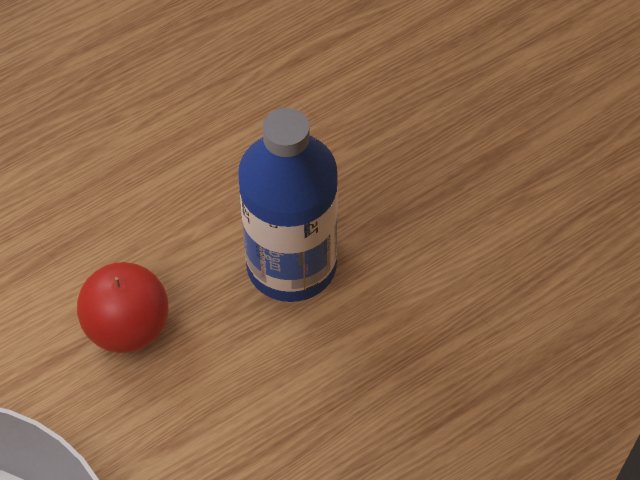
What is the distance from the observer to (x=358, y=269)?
1.180 metres

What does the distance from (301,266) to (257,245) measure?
35 mm

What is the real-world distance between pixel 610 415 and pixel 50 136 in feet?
1.552

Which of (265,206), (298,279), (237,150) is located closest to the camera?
(265,206)

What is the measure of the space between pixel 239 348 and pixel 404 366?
11.7cm

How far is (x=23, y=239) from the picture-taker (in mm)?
1196

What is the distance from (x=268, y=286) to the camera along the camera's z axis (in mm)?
1155

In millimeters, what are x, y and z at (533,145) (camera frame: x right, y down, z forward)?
(164, -72, 1238)

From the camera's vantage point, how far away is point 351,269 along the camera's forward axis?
118.0cm

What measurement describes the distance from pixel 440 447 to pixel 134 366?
0.222 metres

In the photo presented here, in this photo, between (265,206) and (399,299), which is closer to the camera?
(265,206)

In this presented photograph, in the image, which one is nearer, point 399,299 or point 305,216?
point 305,216

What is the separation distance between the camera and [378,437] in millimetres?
1109

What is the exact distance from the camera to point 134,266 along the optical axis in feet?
3.683

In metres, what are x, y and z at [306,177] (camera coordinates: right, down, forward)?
(-0.009, -0.041, 1.059)

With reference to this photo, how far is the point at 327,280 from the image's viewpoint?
1.166m

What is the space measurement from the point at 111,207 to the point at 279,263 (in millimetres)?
161

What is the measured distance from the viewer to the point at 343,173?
4.021ft

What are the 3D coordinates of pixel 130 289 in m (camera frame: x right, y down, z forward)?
(-0.130, 0.034, 1.105)

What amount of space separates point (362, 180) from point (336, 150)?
1.34 inches

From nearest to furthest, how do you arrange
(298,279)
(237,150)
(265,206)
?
(265,206)
(298,279)
(237,150)

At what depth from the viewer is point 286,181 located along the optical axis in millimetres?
1056
